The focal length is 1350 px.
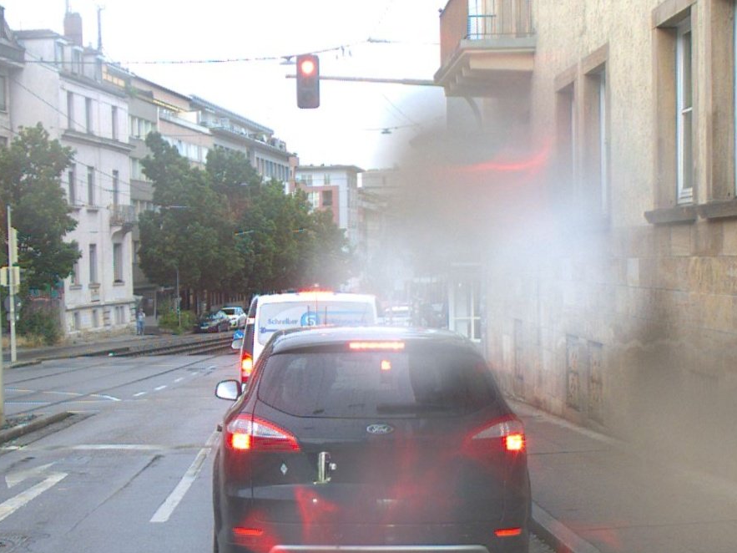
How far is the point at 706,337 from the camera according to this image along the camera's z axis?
12242 mm

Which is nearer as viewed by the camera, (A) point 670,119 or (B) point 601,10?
(A) point 670,119

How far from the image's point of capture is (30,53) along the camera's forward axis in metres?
73.6

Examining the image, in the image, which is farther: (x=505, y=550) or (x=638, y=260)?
(x=638, y=260)

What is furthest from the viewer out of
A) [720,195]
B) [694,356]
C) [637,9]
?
[637,9]

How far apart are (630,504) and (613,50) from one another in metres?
6.83

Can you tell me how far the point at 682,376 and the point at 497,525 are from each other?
6.53 meters

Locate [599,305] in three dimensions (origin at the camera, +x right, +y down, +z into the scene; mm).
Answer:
(2848, 338, 16704)

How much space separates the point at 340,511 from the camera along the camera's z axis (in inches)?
271

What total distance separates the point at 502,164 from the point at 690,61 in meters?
11.0

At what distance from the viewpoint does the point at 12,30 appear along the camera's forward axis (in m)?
73.4

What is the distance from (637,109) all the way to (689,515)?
6.36 metres

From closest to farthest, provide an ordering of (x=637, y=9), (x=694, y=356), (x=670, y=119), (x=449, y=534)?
(x=449, y=534)
(x=694, y=356)
(x=670, y=119)
(x=637, y=9)

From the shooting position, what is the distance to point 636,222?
14.8m

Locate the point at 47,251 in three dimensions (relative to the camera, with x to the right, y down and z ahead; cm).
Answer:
(-1582, -118, 6629)

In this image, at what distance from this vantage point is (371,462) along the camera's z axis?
6955mm

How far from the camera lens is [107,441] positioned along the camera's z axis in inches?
682

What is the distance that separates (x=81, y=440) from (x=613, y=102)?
7909mm

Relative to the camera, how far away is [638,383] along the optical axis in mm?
14843

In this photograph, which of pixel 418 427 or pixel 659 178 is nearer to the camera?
pixel 418 427

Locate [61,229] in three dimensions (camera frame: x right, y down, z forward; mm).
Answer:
(-14981, -2178, 65503)

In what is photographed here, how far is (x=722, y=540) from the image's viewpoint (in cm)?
835

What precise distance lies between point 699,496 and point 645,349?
4.13 m
